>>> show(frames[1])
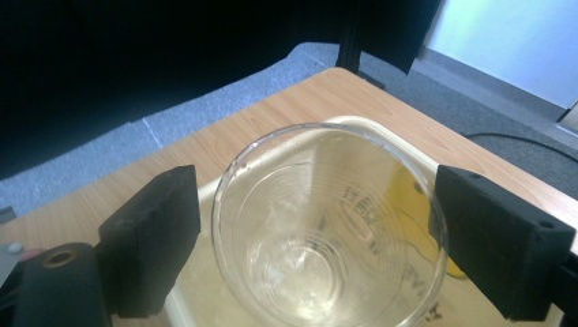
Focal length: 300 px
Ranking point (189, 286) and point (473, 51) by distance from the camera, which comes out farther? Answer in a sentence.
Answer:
Between point (189, 286) and point (473, 51), the more distant from the lens is point (473, 51).
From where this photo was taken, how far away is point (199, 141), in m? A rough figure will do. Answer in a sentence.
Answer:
From where the picture was taken, point (199, 141) is about 0.4 m away.
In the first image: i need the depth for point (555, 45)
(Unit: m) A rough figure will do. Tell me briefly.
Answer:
Point (555, 45) lies at roughly 1.3 m from the camera.
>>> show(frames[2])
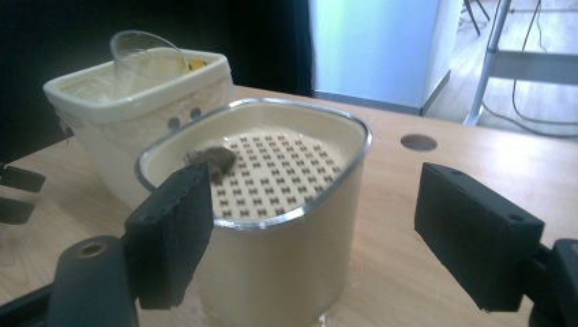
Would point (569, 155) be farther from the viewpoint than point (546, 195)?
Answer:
Yes.
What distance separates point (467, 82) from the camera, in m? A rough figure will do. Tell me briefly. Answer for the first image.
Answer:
Point (467, 82) has a depth from the camera of 1.7 m.
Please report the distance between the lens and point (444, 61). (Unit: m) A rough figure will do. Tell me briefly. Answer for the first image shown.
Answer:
In camera coordinates, point (444, 61) has a depth of 1.7 m.
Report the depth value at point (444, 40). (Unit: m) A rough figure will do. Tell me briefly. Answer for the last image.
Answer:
The camera sees point (444, 40) at a depth of 1.9 m.
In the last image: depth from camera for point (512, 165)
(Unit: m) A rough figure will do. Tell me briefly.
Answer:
The camera sees point (512, 165) at a depth of 0.4 m.
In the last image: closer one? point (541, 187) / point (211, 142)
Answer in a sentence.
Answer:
Between point (541, 187) and point (211, 142), the one that comes first in depth is point (211, 142).
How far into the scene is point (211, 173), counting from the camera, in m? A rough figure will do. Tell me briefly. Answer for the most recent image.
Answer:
The depth at point (211, 173) is 0.2 m.
